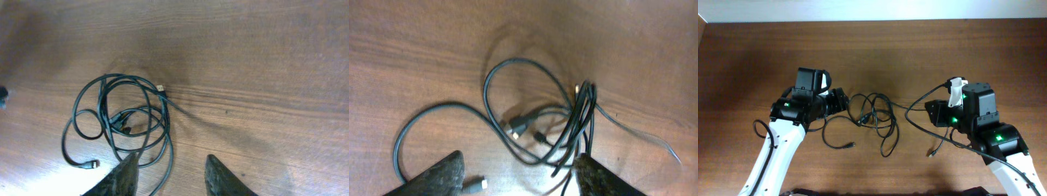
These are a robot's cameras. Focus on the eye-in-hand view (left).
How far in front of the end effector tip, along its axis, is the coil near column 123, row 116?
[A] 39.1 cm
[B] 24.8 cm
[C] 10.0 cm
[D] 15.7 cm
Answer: [B]
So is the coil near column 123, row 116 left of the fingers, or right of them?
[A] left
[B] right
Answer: [A]
